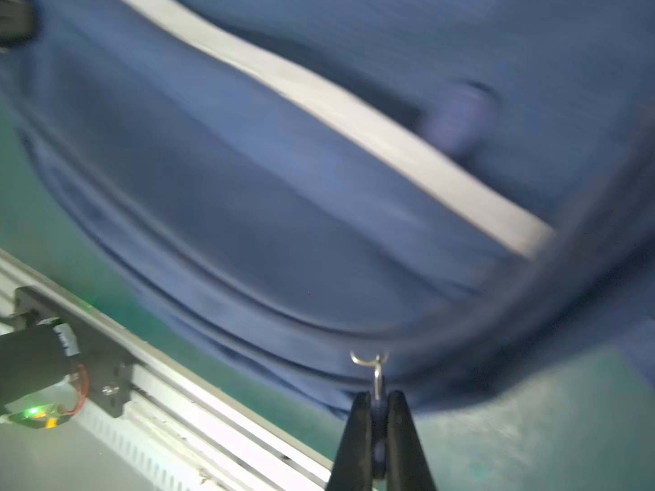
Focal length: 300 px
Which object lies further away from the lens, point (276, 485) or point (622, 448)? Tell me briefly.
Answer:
point (276, 485)
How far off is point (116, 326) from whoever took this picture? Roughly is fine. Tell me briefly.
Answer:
37 centimeters from the camera.
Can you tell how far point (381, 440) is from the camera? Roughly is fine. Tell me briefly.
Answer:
Maybe 8 centimeters.
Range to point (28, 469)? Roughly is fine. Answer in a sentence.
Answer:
The depth is 50 centimeters.
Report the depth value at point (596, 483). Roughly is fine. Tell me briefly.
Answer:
16 centimeters from the camera.
